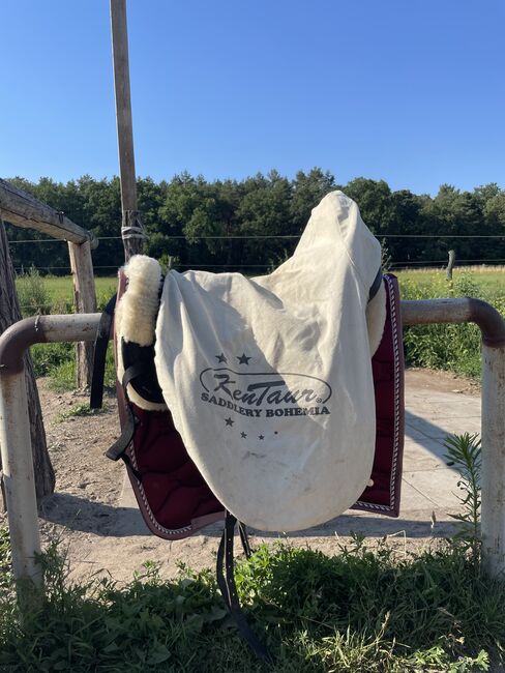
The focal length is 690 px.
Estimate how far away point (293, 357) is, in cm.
131.6
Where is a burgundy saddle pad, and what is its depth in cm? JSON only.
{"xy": [189, 491], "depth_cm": 153.0}
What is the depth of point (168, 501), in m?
1.496
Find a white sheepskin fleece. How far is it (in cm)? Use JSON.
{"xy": [139, 315], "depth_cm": 134.1}
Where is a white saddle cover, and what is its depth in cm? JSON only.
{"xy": [279, 375], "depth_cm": 130.7}
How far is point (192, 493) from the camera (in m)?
1.531
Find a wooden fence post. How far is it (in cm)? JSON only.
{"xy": [83, 305], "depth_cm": 439.8}
